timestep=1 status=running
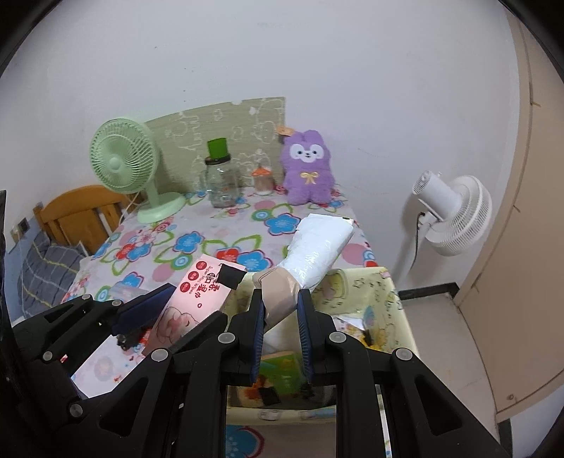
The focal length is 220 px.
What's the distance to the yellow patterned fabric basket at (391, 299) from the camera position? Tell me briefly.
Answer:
Its depth is about 20.1 centimetres.
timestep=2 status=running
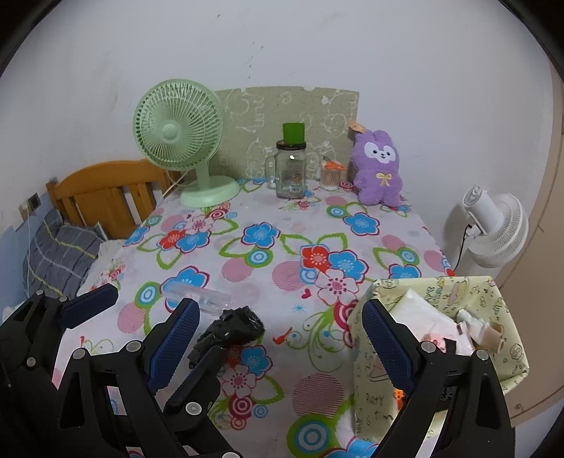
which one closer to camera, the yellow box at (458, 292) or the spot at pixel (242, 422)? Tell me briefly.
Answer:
The spot at pixel (242, 422) is in front.
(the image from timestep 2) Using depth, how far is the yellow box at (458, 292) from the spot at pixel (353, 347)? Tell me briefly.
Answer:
Somewhere around 15.1 centimetres.
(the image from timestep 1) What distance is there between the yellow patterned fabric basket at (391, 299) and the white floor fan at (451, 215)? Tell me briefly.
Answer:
I'd say 52.8 centimetres.
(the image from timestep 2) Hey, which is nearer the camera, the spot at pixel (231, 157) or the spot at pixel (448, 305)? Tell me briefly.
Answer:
Closer: the spot at pixel (448, 305)
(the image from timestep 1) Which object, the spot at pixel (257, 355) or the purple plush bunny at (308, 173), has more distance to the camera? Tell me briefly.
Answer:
It would be the purple plush bunny at (308, 173).
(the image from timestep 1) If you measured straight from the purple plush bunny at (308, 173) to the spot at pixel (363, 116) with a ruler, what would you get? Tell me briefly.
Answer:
Close to 27.1 centimetres.
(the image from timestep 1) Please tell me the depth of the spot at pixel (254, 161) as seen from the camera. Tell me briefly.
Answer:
Looks like 64.2 centimetres.
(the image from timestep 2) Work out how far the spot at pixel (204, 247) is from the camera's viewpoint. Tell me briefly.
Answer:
Depth: 39.7 centimetres.
